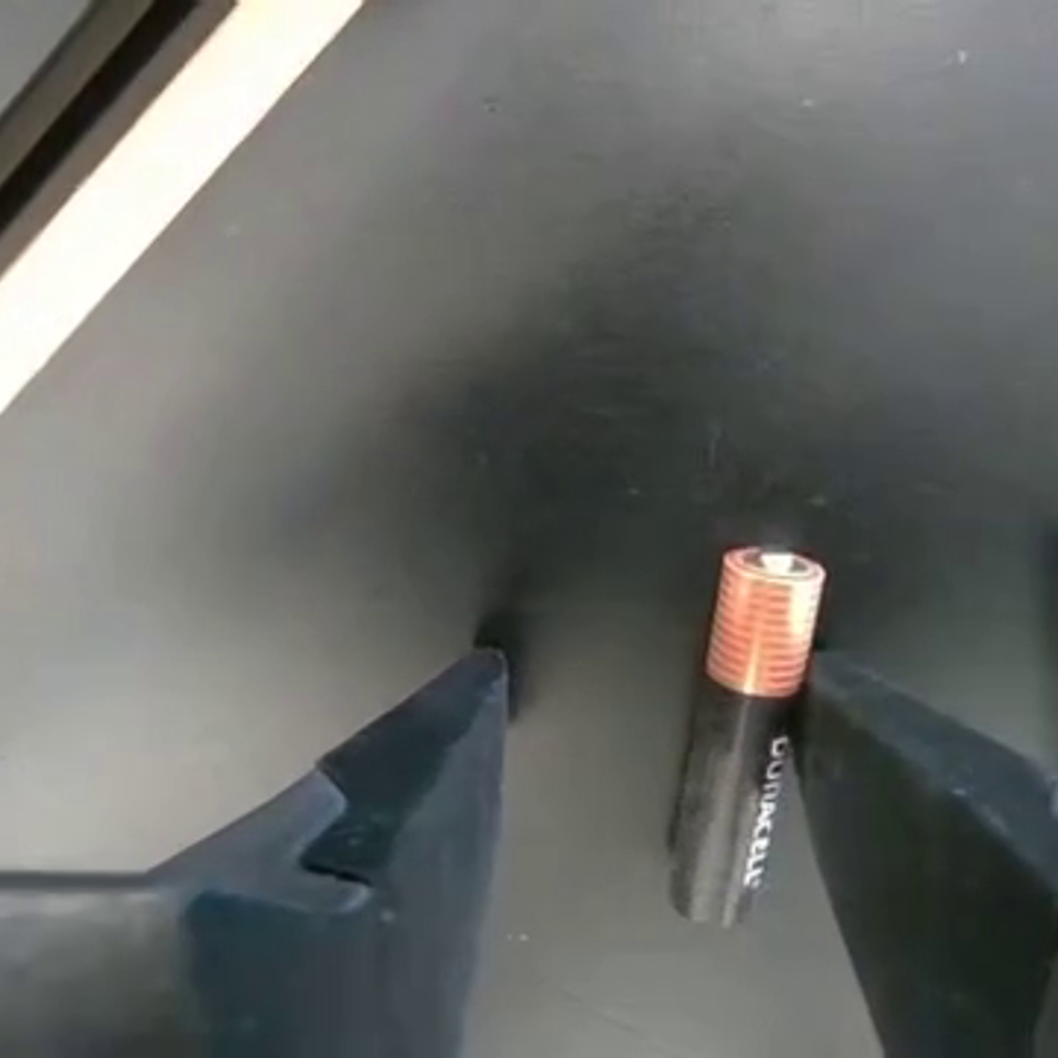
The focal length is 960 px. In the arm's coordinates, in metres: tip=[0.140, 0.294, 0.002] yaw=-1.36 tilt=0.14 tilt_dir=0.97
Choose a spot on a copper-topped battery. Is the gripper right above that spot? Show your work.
Copper-topped battery: pixel (750, 733)
Spot straight below the gripper: (655, 704)
Offset right in the image: about 0.010 m
Offset up in the image: about 0.001 m
Image right, in the arm's axes = (cos(yaw), sin(yaw)) = (cos(-1.36), sin(-1.36)) = (0.209, -0.978)
Image up, in the arm's axes = (-sin(yaw), cos(yaw)) = (0.978, 0.209)
Move = offset right * image right + offset up * image up = 0.010 * (0.209, -0.978) + 0.001 * (0.978, 0.209) = (0.003, -0.010) m
Target = tip + move = (0.140, 0.294) + (0.003, -0.010) = (0.143, 0.284) m
Length of the move = sqrt(0.003^2 + (-0.010)^2) = 0.010 m
Lined up (within 0.02 m)? 0.010 < 0.02, so yes
